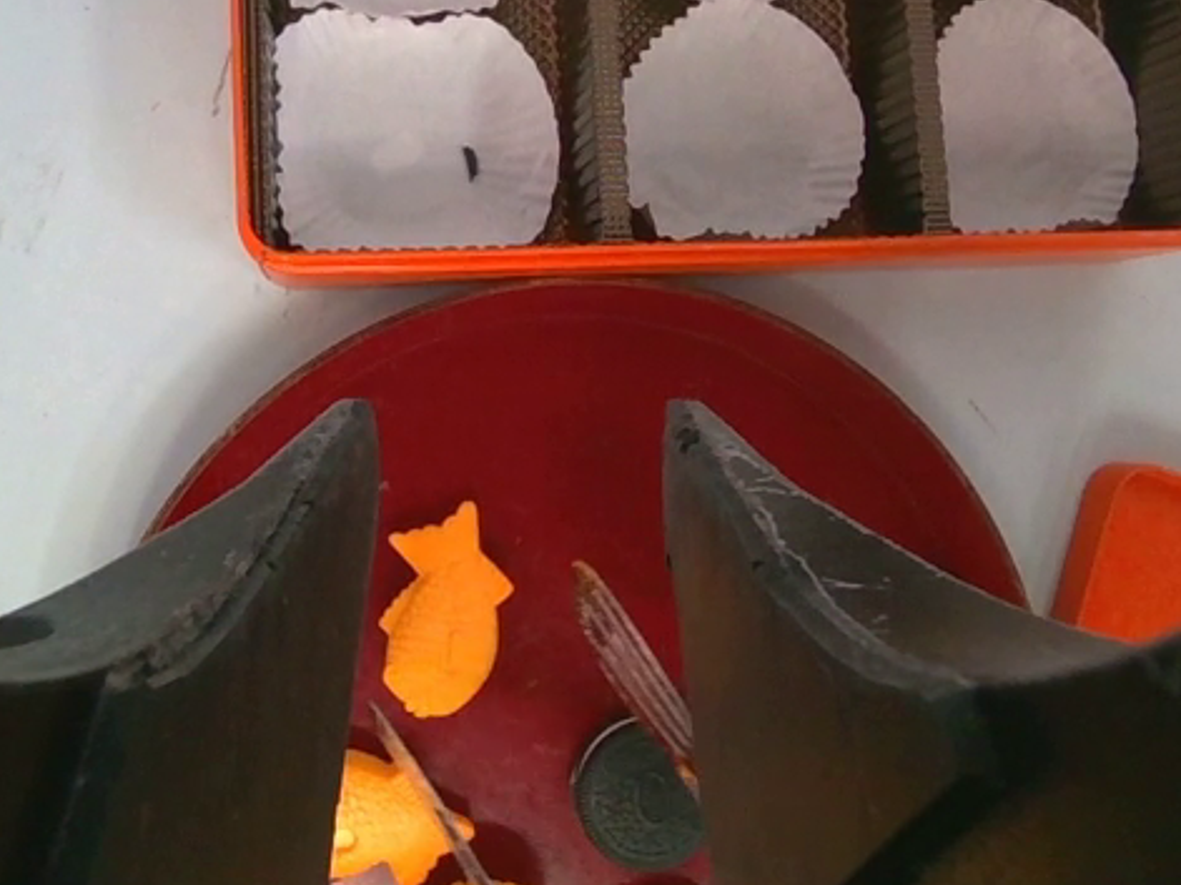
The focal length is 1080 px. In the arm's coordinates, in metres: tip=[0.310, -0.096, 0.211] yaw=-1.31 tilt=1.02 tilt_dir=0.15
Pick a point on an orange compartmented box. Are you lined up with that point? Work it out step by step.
Orange compartmented box: at (587, 6)
Where the gripper would land, going straight down: (413, 432)
Gap right in the image ≈ 0.049 m
Gap up in the image ≈ 0.128 m
Image right, in the arm's axes = (cos(yaw), sin(yaw)) = (cos(-1.31), sin(-1.31)) = (0.258, -0.966)
Image up, in the arm's axes = (-sin(yaw), cos(yaw)) = (0.966, 0.258)
Move = gap right × image right + gap up × image up = 0.049 × (0.258, -0.966) + 0.128 × (0.966, 0.258) = (0.136, -0.014) m
Goal = tip + move = (0.310, -0.096) + (0.136, -0.014) = (0.446, -0.110) m
Distance to move = √(0.136² + (-0.014)²) = 0.137 m
Lined up (within 0.02 m)? 0.137 ≥ 0.02, so no
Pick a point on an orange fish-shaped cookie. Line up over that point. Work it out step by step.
Orange fish-shaped cookie: at (440, 620)
Where the gripper would land, going straight down: (413, 432)
Gap right in the image ≈ 0.007 m
Gap up in the image ≈ -0.058 m
Image right, in the arm's axes = (cos(yaw), sin(yaw)) = (cos(-1.31), sin(-1.31)) = (0.258, -0.966)
Image up, in the arm's axes = (-sin(yaw), cos(yaw)) = (0.966, 0.258)
Move = gap right × image right + gap up × image up = 0.007 × (0.258, -0.966) + (-0.058) × (0.966, 0.258) = (-0.054, -0.022) m
Goal = tip + move = (0.310, -0.096) + (-0.054, -0.022) = (0.256, -0.118) m
Distance to move = √((-0.054)² + (-0.022)²) = 0.058 m
Lined up before moving (within 0.02 m)? 0.058 ≥ 0.02, so no
